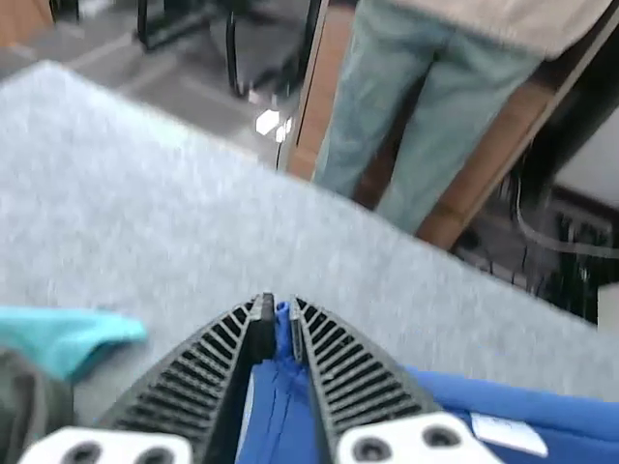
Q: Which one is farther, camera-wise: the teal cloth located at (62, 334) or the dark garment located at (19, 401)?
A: Farther: the teal cloth
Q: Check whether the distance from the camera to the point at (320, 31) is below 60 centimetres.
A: No.
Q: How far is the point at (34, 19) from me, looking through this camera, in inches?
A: 64.6 inches from the camera.
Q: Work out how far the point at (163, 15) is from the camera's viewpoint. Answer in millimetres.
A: The point at (163, 15) sits about 1898 millimetres away.
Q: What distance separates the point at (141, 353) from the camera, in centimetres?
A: Close to 29.4 centimetres.
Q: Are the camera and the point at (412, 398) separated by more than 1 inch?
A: Yes.
